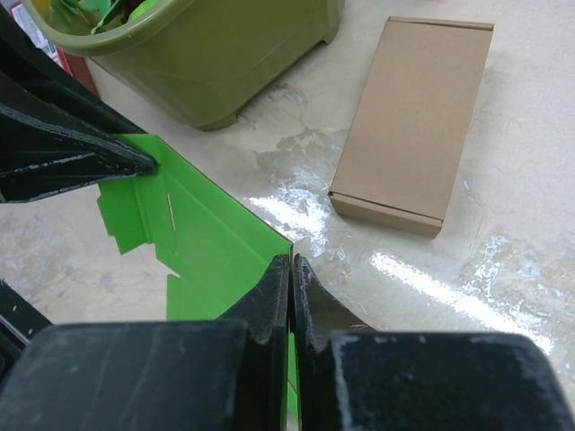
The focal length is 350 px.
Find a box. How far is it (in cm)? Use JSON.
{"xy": [396, 172], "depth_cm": 28.1}
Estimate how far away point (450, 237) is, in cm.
30.8
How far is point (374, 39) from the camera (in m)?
0.377
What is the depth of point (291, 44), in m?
0.339
